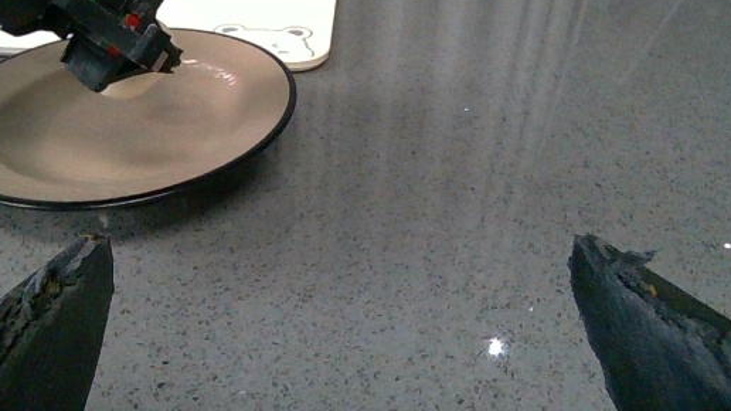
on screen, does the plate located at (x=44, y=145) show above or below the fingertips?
above
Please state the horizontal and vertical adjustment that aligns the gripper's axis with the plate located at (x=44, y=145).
left by 6.4 inches, down by 4.9 inches
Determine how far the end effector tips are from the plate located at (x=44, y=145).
12.1 inches
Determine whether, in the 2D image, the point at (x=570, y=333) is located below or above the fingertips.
below
